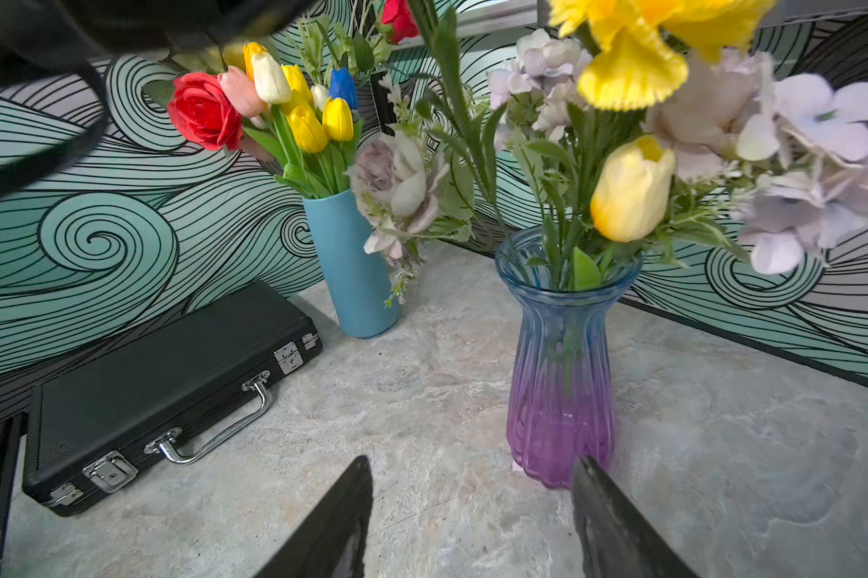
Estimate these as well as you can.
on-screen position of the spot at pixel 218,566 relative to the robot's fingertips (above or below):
below
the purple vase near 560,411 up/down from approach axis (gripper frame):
12 cm down
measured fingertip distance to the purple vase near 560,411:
20 cm
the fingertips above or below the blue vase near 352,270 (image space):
below
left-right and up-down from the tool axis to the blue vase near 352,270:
17 cm left and 10 cm down
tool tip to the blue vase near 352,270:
42 cm
